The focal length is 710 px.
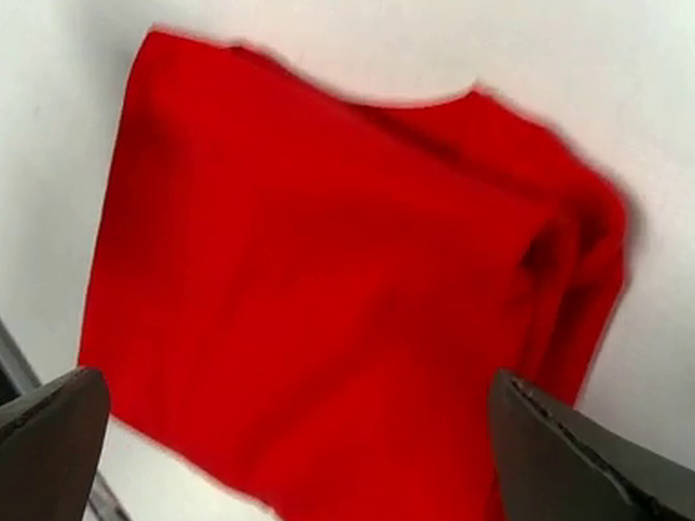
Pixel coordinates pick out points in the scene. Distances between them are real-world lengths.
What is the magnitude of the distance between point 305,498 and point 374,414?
6.4cm

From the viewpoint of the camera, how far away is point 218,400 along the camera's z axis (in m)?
0.342

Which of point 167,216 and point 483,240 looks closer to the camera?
point 483,240

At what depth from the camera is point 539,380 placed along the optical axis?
0.797ft

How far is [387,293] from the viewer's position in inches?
10.37

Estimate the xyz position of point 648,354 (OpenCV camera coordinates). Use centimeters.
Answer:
(9.5, 3.0, 22.6)

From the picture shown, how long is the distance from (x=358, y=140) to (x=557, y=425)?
16.9 centimetres

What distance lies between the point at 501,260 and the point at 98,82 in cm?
31.3

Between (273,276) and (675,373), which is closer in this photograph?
(675,373)

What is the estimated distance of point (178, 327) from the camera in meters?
0.349

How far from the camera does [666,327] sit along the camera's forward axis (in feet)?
0.725

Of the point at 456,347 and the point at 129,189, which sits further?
the point at 129,189

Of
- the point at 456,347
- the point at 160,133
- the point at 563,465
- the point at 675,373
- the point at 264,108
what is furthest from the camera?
the point at 160,133

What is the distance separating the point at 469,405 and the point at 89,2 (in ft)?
1.113

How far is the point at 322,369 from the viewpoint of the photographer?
29.3cm

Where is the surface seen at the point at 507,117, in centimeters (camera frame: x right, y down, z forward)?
(5.3, -4.8, 24.3)

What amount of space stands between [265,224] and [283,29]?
0.294ft

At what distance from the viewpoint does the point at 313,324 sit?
0.955 ft

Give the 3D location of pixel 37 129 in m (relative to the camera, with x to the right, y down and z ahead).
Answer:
(-0.223, -0.094, 0.509)

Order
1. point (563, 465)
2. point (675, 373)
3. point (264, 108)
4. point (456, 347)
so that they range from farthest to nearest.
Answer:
point (264, 108) > point (456, 347) > point (675, 373) > point (563, 465)

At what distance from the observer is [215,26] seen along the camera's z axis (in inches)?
13.95

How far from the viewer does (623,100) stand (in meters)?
0.223

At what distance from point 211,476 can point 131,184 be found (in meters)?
0.153
